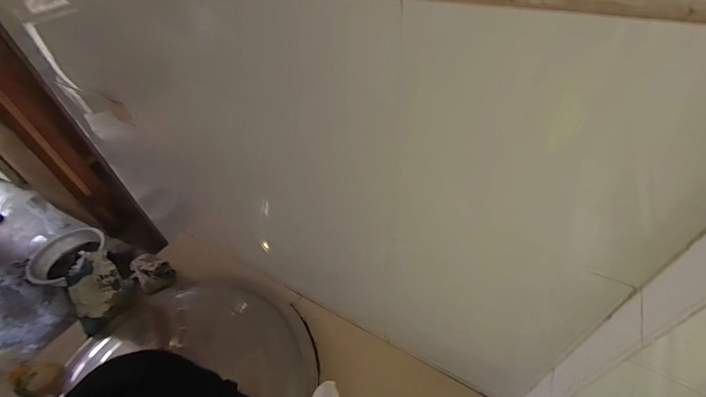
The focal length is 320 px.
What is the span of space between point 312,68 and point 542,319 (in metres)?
1.80

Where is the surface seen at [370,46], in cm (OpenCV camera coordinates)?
(6.7, -58.0, 123.7)

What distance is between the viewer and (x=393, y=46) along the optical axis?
1207 millimetres

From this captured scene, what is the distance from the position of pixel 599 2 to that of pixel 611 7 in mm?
10

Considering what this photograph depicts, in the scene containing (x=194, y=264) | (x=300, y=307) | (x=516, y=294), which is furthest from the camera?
(x=194, y=264)

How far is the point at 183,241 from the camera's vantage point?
1.23 meters

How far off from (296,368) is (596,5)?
3.202ft

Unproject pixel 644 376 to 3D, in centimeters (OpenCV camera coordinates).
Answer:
(47.9, 29.3, 53.5)

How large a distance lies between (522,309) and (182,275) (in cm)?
113.8

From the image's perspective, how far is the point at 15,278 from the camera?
194.1 centimetres

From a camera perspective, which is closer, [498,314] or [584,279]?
[584,279]

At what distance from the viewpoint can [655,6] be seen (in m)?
0.25

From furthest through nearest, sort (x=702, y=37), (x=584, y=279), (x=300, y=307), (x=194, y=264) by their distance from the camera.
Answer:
(x=194, y=264) > (x=300, y=307) > (x=584, y=279) > (x=702, y=37)

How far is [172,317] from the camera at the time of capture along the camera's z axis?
1140 mm

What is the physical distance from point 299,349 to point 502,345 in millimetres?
582

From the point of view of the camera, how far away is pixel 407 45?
116.6 cm

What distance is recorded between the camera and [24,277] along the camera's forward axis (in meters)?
1.93

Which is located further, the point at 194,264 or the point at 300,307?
the point at 194,264

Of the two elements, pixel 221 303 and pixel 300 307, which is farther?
pixel 221 303

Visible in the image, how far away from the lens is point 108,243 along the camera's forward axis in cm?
206.9

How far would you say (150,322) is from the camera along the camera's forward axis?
1.10m

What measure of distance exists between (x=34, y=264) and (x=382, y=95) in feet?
7.32

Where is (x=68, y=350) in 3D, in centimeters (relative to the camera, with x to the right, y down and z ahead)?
(-81.3, 43.6, 92.9)
